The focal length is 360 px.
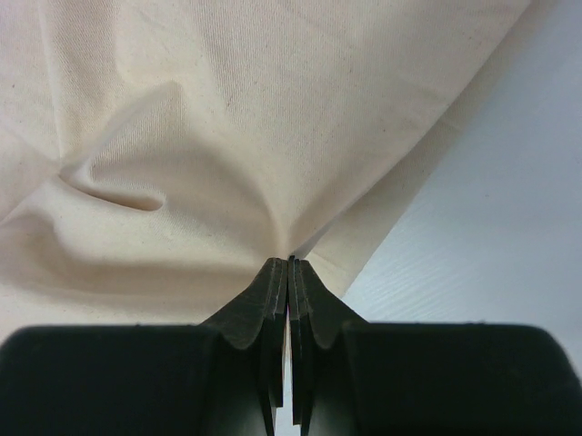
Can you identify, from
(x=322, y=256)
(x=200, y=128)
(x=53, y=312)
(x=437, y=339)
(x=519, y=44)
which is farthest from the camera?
(x=53, y=312)

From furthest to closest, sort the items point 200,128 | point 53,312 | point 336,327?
point 53,312 → point 200,128 → point 336,327

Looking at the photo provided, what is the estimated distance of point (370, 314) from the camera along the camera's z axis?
0.658ft

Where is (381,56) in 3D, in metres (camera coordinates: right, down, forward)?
(0.034, -0.060, 0.133)

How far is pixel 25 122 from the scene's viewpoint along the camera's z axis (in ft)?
0.556

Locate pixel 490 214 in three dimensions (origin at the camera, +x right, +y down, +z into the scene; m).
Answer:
(0.089, -0.001, 0.158)

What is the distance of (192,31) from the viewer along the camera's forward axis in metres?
0.137

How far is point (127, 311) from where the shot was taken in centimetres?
20.0

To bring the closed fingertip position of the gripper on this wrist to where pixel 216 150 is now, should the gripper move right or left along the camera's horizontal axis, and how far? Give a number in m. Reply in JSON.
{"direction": "left", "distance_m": 0.029}

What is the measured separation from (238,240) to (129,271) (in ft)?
0.225

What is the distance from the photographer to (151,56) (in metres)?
0.146

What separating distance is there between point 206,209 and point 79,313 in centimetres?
11.0

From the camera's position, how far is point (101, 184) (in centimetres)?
17.1

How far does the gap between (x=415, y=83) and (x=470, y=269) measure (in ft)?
0.310

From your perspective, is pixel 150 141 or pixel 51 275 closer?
pixel 150 141

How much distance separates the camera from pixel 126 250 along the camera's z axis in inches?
7.28

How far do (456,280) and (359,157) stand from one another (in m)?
0.083

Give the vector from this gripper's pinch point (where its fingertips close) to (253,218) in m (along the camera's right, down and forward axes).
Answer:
(-0.014, -0.018, 0.018)

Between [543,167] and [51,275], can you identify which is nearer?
[543,167]

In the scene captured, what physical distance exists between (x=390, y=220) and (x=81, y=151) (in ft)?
0.499

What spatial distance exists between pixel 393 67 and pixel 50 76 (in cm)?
14.5

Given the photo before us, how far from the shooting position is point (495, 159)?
145 mm

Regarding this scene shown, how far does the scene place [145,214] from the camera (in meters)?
0.171

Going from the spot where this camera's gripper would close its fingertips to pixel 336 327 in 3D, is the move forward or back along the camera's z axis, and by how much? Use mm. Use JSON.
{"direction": "back", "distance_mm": 73}

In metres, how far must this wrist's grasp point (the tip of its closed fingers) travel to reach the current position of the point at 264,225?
0.026

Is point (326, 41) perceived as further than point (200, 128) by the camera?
No

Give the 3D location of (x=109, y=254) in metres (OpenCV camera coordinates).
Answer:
(-0.096, 0.020, 0.189)
